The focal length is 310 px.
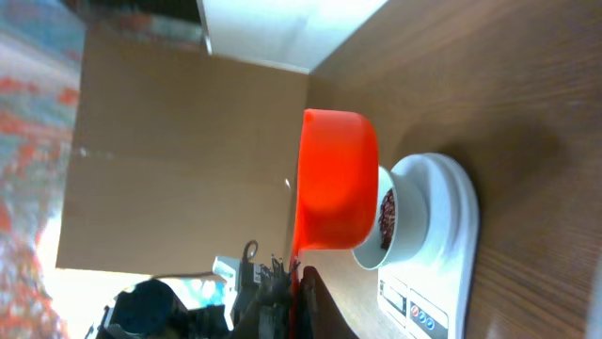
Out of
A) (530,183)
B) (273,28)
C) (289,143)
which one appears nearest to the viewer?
(530,183)

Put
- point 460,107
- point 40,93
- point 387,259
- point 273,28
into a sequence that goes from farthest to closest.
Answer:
1. point 40,93
2. point 273,28
3. point 460,107
4. point 387,259

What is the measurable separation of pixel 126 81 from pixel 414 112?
37.11 inches

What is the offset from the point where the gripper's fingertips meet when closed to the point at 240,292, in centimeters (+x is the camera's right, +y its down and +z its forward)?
(-6.5, 10.4, 24.7)

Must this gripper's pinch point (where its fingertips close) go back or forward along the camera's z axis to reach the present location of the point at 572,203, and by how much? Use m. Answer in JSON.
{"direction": "forward", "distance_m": 0.134}

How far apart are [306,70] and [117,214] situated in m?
0.811

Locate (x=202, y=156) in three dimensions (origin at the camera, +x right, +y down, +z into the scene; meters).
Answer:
(-0.333, -0.042, 1.063)

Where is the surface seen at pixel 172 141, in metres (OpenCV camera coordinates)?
(-0.429, -0.092, 1.038)

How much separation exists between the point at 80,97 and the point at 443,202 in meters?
1.109

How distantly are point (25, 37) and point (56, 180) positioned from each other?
3.130ft

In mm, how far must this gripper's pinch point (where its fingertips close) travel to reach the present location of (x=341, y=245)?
19

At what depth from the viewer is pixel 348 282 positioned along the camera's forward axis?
1.931 feet

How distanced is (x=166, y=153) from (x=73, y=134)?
289 mm

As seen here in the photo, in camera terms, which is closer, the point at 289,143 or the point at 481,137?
the point at 481,137

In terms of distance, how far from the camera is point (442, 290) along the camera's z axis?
12.39 inches

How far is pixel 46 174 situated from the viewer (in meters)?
2.073

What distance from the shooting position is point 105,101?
98.8cm

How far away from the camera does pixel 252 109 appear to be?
109.9cm

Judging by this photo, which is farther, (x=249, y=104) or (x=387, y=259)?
(x=249, y=104)

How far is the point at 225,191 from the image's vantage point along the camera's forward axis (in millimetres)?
1088

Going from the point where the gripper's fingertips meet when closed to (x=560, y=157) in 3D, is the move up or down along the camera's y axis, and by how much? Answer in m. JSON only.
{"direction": "up", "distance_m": 0.044}

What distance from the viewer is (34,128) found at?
2.036m

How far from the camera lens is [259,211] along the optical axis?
1.124 metres

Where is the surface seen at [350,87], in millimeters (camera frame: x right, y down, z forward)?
(122, -191, 716)

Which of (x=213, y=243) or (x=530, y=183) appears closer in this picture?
(x=530, y=183)

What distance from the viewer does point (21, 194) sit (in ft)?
6.684

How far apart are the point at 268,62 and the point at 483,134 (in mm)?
878
